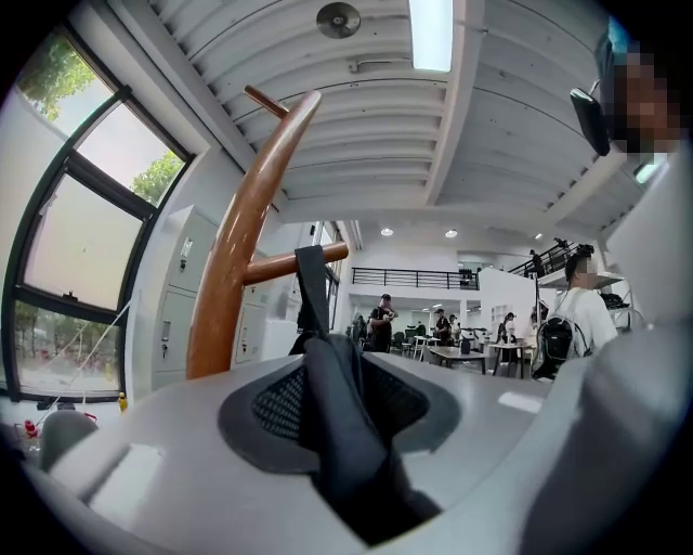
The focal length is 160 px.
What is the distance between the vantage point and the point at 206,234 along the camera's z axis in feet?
2.556

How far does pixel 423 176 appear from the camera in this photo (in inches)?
59.08

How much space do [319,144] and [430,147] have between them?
1039 millimetres

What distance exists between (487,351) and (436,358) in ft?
16.394

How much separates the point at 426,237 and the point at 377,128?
5.483 metres

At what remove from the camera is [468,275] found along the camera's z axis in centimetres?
540.2

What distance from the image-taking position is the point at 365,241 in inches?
249.52

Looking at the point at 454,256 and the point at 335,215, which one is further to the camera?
the point at 454,256

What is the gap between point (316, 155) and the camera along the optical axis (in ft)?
4.699

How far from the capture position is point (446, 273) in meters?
5.466

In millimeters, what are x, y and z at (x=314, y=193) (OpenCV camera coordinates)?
(-379, -1070, 1975)

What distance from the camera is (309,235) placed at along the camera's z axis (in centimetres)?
313.5

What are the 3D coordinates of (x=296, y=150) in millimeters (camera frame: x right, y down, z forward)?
(-477, -1262, 1368)

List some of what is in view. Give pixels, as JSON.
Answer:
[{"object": "pole", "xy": [233, 260]}]

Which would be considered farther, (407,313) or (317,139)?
(407,313)

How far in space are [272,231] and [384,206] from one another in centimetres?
146.4

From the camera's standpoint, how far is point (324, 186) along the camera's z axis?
1867mm

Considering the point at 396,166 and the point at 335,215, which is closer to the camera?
the point at 396,166
